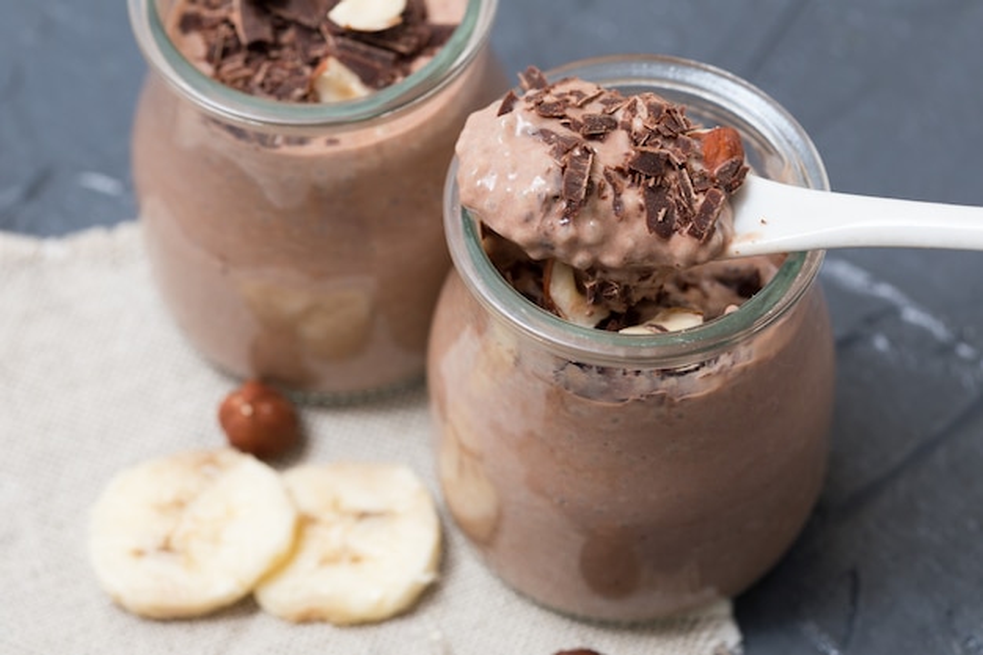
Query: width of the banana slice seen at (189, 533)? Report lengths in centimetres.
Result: 2.8 centimetres
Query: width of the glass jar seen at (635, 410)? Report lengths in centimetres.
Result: 6.9 centimetres
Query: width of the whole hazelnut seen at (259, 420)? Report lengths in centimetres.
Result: 1.3 centimetres
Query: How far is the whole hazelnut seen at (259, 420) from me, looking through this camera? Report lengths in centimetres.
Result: 41.6 centimetres
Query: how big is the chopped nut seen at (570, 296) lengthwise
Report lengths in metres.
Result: 0.012 metres
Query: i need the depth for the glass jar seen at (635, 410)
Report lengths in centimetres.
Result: 35.7 centimetres
